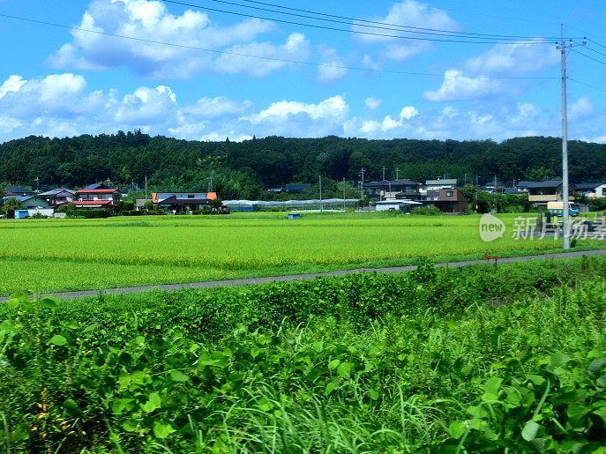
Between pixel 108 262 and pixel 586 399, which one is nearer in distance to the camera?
pixel 586 399

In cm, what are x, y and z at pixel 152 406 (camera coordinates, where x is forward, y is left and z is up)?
(341, 88, -105)

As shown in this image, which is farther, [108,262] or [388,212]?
[388,212]

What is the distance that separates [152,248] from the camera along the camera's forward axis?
30605 mm

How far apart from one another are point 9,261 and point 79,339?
80.8 ft

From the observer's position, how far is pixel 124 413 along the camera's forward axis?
3676mm

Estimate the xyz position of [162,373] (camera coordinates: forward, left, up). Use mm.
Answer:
(3995, 961, -1006)

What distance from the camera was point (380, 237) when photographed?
37.9m

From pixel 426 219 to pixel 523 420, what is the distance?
64.1 m

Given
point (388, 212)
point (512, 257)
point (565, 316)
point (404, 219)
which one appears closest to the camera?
point (565, 316)

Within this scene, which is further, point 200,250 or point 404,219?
point 404,219

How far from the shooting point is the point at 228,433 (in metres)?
3.36

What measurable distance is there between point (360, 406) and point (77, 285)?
16.2 metres

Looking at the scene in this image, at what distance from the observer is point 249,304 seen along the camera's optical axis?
31.6 ft

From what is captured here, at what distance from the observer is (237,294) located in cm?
978

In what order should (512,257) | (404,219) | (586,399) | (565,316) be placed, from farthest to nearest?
(404,219), (512,257), (565,316), (586,399)

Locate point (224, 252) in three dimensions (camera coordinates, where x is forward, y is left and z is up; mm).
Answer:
(27542, 3719, -1218)

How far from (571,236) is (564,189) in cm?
958

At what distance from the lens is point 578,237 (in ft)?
117

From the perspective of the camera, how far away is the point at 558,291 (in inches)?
358

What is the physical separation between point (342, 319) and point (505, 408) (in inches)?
244

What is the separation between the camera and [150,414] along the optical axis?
11.9ft

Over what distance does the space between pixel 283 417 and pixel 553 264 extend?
13958 mm
